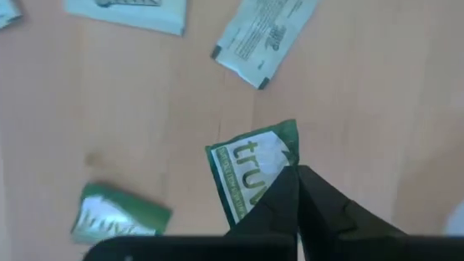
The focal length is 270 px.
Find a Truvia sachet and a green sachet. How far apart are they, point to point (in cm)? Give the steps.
Truvia sachet: at (275, 10), depth ~ 14.4 cm
Green sachet: at (117, 214), depth ~ 16.3 cm
Offset in the image plane ~ 14.8 cm
Depth offset = 16.3 - 14.4 = 1.9 cm
Distance = sqrt(offset in the image plane**2 + depth offset**2) = sqrt(14.8**2 + 1.9**2) = 14.9 cm
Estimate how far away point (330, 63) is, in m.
0.151
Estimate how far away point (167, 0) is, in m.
0.141
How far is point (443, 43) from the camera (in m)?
0.150
